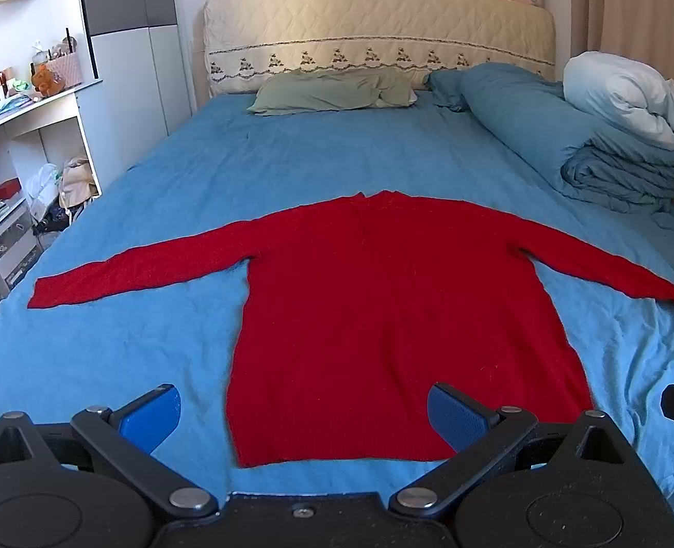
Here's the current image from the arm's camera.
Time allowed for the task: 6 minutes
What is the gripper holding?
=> nothing
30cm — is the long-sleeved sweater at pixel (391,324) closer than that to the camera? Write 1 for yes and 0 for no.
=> 0
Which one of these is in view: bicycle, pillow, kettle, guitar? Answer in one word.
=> pillow
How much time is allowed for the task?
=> The task is allowed 6 minutes.
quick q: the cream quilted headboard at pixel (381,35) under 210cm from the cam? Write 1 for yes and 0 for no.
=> 1
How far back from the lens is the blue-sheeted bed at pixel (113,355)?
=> 42.4cm
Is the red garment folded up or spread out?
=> It is spread out flat with its sleeves extended.
